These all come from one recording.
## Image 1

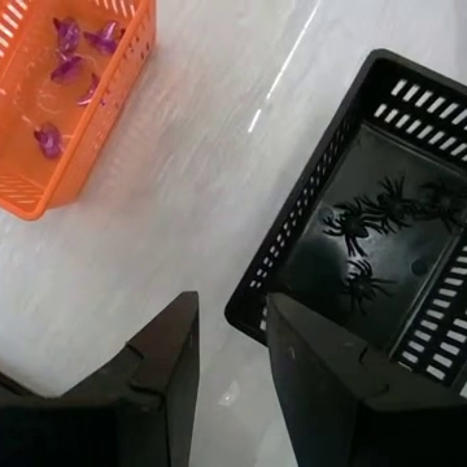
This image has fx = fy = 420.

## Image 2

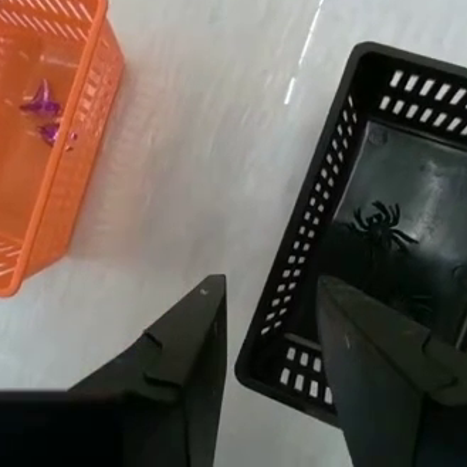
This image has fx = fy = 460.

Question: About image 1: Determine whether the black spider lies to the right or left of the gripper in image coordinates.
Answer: right

